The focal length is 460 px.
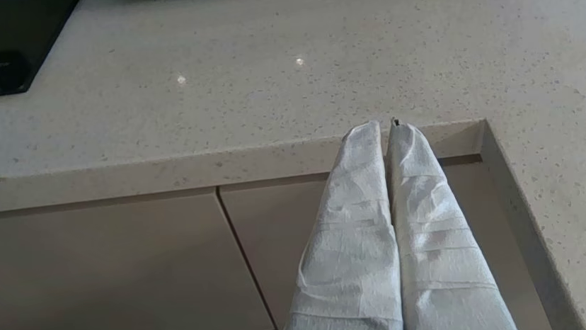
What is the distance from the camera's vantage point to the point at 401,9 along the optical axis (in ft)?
1.469

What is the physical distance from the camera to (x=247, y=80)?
1.317ft

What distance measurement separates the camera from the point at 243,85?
0.397 metres

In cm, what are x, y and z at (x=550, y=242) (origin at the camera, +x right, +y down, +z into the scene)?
(15.6, 4.7, 26.2)

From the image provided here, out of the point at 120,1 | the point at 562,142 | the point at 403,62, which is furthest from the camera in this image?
the point at 120,1

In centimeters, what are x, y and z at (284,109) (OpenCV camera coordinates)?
(-0.6, -4.5, 36.9)

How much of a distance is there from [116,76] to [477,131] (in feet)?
1.049

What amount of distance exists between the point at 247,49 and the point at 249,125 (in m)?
0.106

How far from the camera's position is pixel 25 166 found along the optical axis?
0.362 m

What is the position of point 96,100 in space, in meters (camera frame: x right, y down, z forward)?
(-0.168, -0.056, 0.409)

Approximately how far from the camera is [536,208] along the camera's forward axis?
0.916 ft

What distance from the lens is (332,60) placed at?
1.331 feet

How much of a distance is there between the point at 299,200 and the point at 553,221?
0.633 ft

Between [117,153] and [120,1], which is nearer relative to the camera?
[117,153]

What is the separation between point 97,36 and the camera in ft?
1.582

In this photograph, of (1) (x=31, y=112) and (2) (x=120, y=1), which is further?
(2) (x=120, y=1)

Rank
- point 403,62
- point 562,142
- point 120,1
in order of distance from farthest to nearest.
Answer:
1. point 120,1
2. point 403,62
3. point 562,142

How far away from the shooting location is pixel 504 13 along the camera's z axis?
1.385ft

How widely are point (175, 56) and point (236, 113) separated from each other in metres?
0.112

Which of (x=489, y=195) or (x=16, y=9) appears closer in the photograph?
(x=489, y=195)

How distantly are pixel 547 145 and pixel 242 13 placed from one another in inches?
12.62

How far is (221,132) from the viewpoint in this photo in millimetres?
359

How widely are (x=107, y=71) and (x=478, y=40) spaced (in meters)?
0.340
